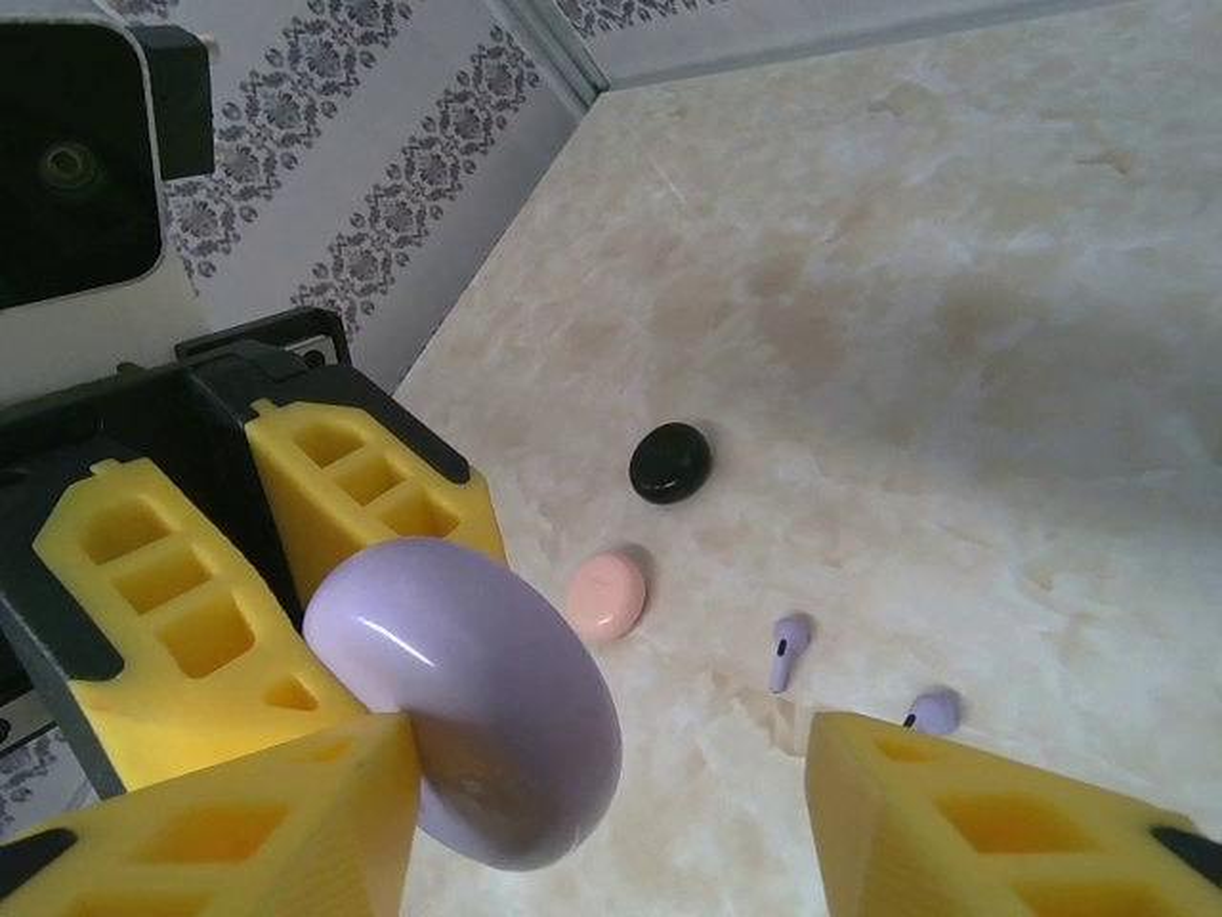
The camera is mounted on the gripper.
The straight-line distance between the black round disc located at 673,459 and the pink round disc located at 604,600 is 8.6 centimetres.
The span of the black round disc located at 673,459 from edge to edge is 4.8 centimetres.
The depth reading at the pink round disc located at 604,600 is 39.9 centimetres.
